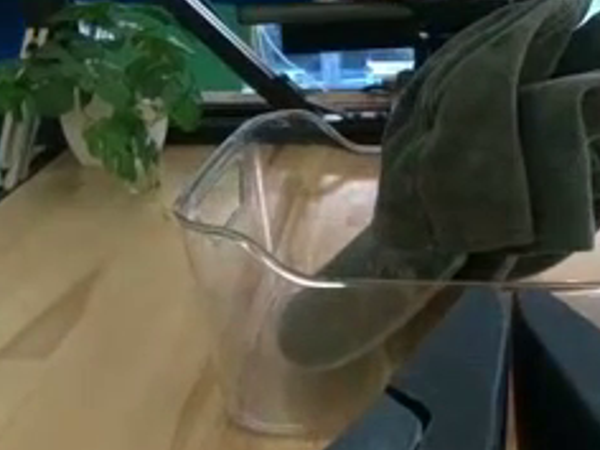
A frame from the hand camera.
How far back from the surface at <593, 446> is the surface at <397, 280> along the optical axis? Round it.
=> Approximately 10 inches.
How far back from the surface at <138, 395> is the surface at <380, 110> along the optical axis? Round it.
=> Approximately 14 inches.
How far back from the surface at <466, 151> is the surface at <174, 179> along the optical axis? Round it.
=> Approximately 16 inches.
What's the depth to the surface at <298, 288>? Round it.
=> Approximately 13 inches.
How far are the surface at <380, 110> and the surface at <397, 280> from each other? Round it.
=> Approximately 19 inches.
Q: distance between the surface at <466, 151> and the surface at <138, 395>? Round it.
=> Approximately 9 inches.
